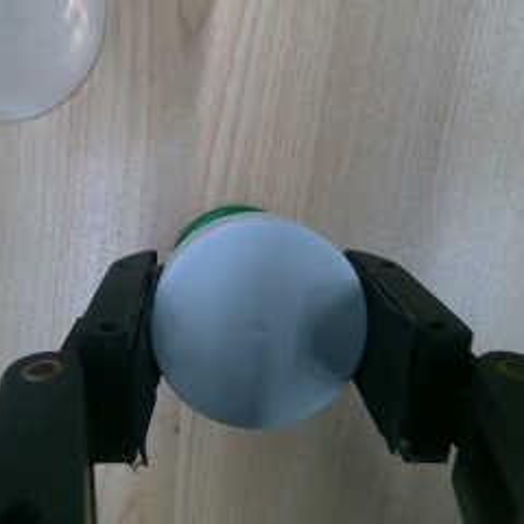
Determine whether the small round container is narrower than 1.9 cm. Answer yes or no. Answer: no
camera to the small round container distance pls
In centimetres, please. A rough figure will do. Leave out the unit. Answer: 9
